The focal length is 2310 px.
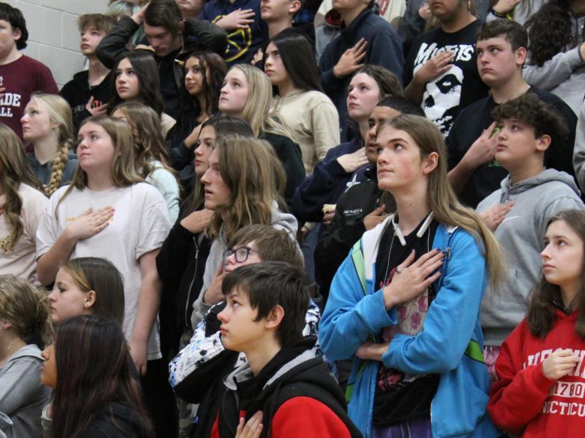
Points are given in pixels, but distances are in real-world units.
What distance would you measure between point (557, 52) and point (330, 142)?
132 centimetres

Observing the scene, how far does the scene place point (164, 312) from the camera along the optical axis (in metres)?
10.1

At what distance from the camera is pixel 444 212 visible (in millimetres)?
7137

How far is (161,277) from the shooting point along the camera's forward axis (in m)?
9.64

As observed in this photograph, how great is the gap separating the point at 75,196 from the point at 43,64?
4.84 meters

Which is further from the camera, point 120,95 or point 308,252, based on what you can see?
point 120,95

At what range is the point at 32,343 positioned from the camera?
8.98m

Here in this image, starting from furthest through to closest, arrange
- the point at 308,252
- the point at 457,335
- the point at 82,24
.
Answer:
1. the point at 82,24
2. the point at 308,252
3. the point at 457,335

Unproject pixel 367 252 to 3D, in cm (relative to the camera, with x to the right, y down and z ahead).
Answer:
(24, 11, 741)

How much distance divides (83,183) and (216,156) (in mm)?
1721

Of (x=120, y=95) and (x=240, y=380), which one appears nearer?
(x=240, y=380)

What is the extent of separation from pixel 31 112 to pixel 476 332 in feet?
19.8

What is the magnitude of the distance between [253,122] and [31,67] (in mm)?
3995

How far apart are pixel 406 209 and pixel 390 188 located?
0.12m

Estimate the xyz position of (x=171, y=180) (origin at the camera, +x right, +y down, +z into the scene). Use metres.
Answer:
(-0.58, -0.19, 11.10)

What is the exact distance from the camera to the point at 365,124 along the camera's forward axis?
10.8 m

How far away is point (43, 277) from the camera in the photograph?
10220mm

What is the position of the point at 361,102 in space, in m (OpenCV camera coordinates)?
(0.32, -0.54, 10.82)

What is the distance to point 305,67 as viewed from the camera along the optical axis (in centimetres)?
1238

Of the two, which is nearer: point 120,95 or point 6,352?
point 6,352

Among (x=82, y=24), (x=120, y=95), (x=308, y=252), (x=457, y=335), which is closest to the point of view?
(x=457, y=335)

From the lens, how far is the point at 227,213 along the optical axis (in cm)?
889

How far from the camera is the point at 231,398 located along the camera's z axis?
685cm
